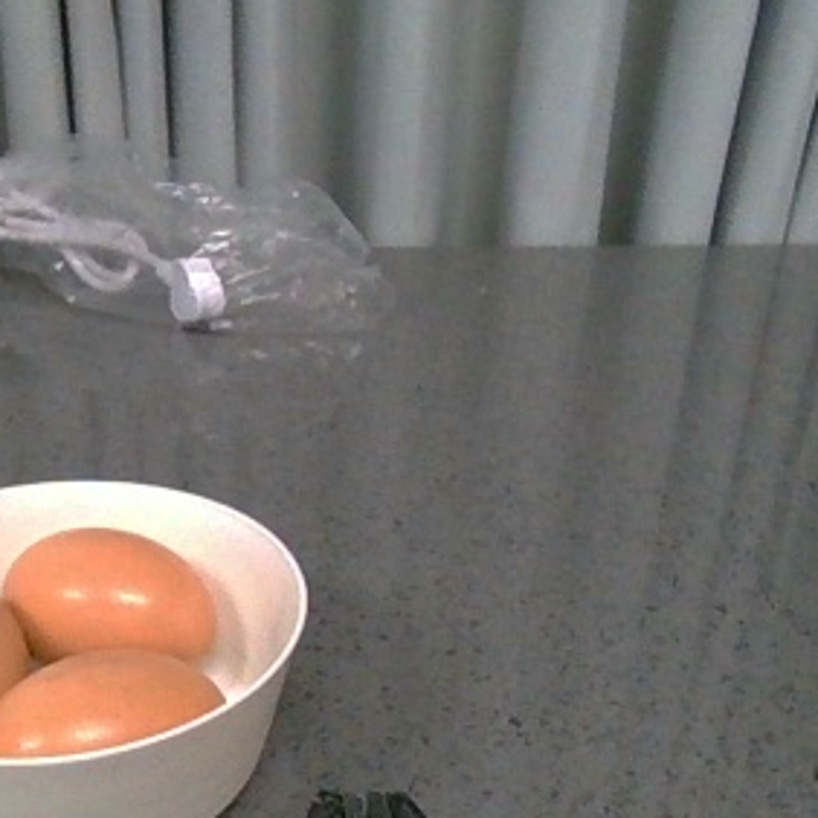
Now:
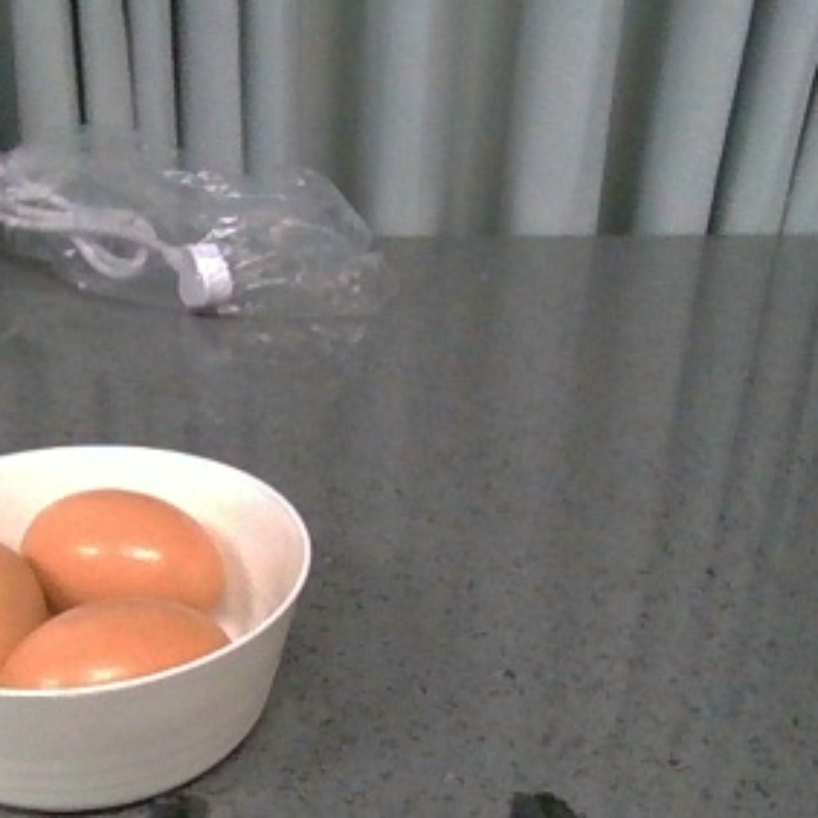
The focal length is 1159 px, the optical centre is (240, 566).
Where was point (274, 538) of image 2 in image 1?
[268, 581]
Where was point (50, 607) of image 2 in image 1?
[33, 657]
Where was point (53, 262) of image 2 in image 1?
[42, 275]
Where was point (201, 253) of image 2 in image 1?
[193, 267]
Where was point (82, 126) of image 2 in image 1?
[72, 134]
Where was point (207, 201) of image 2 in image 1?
[199, 214]
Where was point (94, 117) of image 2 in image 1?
[84, 125]
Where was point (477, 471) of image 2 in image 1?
[478, 498]
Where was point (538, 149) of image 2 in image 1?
[537, 158]
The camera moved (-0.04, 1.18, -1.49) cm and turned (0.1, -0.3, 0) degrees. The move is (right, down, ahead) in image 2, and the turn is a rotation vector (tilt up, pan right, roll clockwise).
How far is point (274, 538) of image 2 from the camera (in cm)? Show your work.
Match in image 1: (268, 581)
Lens distortion: small
Corrected for the turn = (268, 581) rotated by (-0.1, 0.3, 0) degrees = (274, 583)
Disparity in y = 583 − 538 = 45 px
Pixels from centre = 583 − 566 = 17 px
Depth = (focal length × move down − pixels from centre × move ahead) ÷ disparity = (1159 × 1.18 − 17 × (-1.49)) ÷ 45 = (1367.62 − (-25.33)) ÷ 45 = 1392.95 ÷ 45 = 31.0 cm
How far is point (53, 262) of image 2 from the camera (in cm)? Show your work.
Match in image 1: (42, 275)
Lens distortion: small
Corrected for the turn = (42, 275) rotated by (-0.1, 0.3, 0) degrees = (48, 277)
Disparity in y = 277 − 262 = 15 px
Pixels from centre = 277 − 566 = -289 px
Depth = (focal length × move down − pixels from centre × move ahead) ÷ disparity = (1159 × 1.18 − (-289) × (-1.49)) ÷ 15 = (1367.62 − 430.61) ÷ 15 = 937.01 ÷ 15 = 62.5 cm
